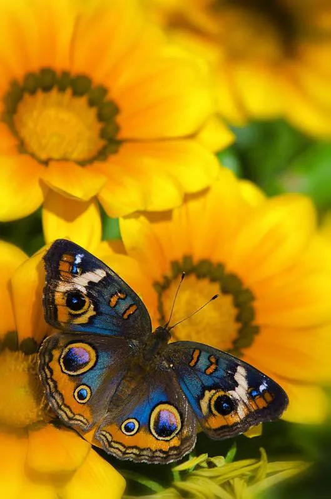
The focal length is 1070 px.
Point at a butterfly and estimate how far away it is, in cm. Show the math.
Position in the image: (136, 368)
Edges: (44, 305), (236, 434)
Span in the image = √((236 - 44)² + (434 - 305)²) = 231 px
Real span ≈ 4.4 cm
Depth = focal length × real span / span in the image = 1070 × 4.4 / 231 = 20.4 cm
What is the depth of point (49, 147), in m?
0.232
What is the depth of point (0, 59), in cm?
22.9
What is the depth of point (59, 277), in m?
0.203
